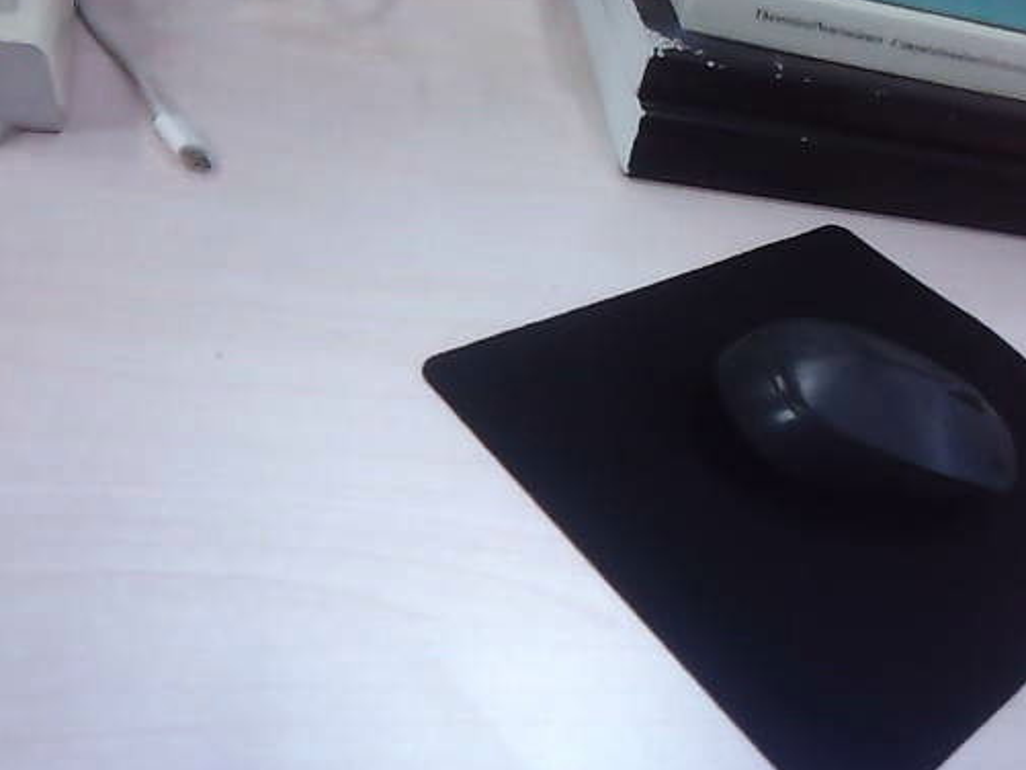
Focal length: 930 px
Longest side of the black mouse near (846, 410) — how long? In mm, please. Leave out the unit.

96

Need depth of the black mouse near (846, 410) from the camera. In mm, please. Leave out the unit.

264

